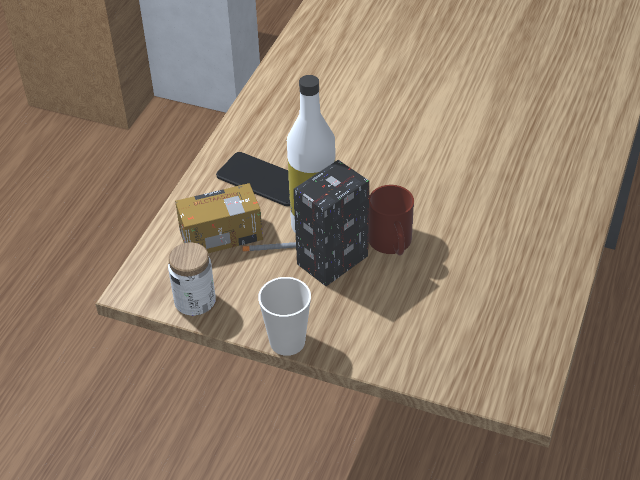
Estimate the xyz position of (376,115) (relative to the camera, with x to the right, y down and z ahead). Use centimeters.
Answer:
(10.5, -23.2, 205.7)

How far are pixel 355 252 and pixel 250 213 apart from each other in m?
0.181

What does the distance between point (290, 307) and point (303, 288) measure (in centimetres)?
5.5

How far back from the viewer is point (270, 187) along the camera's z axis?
1913 mm

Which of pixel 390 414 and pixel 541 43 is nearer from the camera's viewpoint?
pixel 541 43

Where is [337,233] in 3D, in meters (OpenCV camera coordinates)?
(0.027, -0.010, 1.699)

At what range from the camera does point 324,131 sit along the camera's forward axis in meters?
1.697

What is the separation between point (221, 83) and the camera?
3204 mm

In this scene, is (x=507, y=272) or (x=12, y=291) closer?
(x=507, y=272)

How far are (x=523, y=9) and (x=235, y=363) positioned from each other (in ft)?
3.448

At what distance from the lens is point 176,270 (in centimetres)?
165.3

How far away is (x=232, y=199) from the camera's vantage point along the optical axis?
179.9cm

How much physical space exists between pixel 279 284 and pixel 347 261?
167mm

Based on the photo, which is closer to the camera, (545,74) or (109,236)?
(545,74)

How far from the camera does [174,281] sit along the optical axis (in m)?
1.672

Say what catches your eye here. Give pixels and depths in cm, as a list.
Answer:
- pen (269, 246): 181.4 cm

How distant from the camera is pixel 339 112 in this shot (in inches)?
81.29

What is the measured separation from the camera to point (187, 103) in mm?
3313
